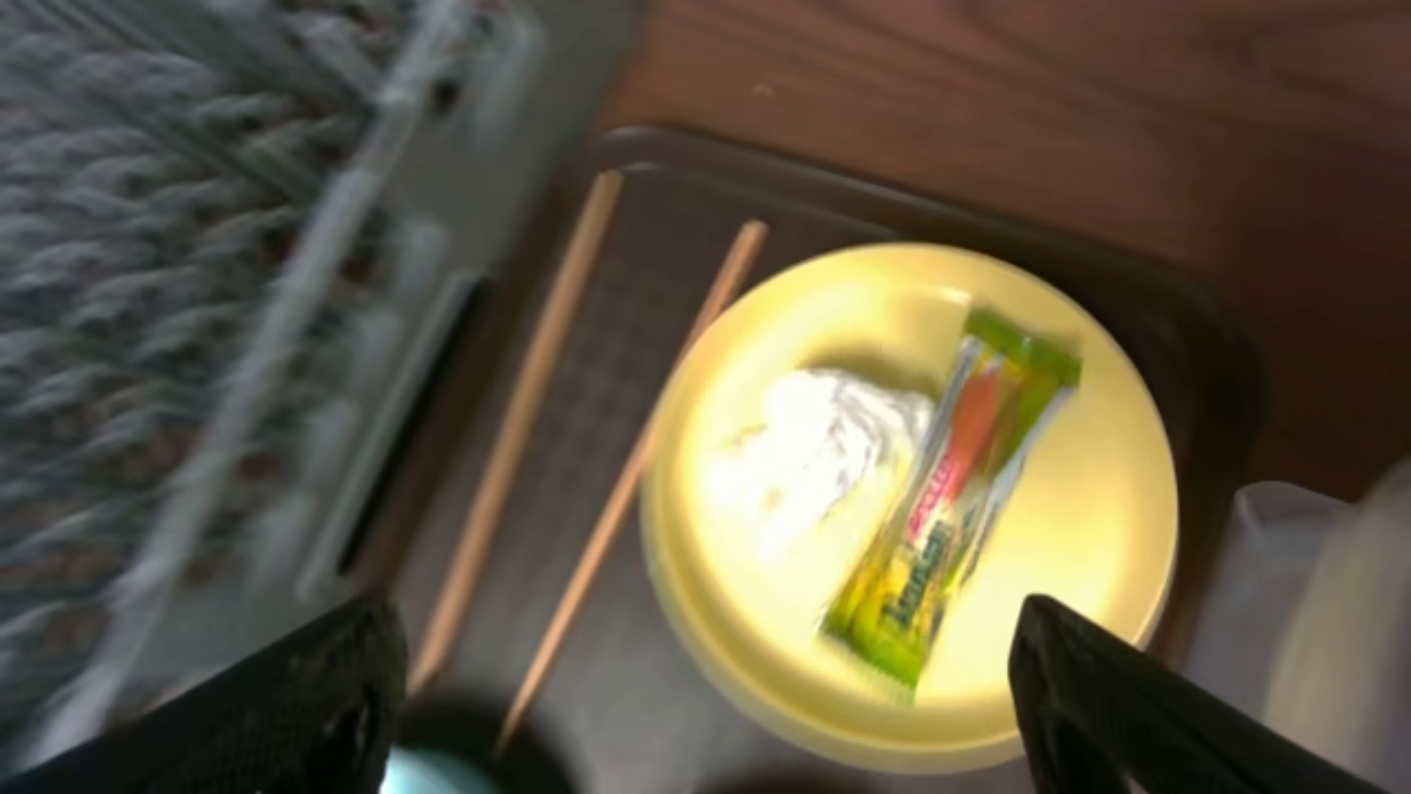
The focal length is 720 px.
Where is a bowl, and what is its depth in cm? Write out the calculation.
Pixel: (860, 312)
Edges: (710, 678), (1101, 328)
Size in pixels = √((1101 - 710)² + (678 - 328)²) = 525 px
Physical size ≈ 19.5 cm
Distance from the camera = focal length · physical size / size in pixels = 720 · 19.5 / 525 = 26.7 cm
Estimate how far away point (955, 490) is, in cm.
25.8
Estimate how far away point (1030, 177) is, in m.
0.30
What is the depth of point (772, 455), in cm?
28.7
